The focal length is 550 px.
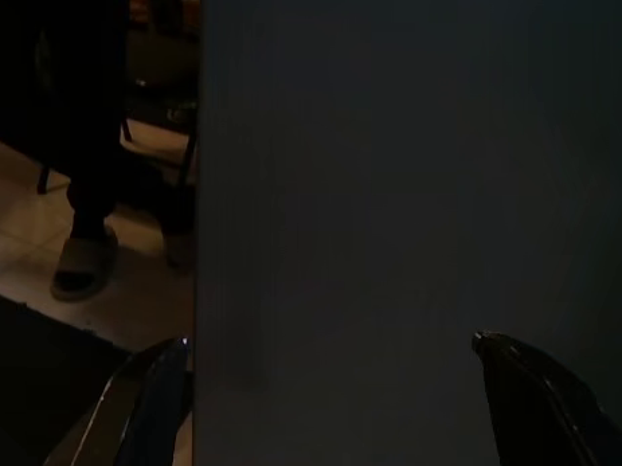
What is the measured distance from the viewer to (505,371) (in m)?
0.10

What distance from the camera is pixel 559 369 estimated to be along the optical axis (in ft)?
0.30

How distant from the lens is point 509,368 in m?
0.10

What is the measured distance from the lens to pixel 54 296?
113.5 cm

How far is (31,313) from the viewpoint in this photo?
1079 mm

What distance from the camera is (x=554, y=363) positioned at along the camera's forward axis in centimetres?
9.4

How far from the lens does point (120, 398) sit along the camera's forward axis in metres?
0.08

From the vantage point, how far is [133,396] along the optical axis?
0.266 feet

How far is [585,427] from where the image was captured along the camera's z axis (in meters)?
0.08
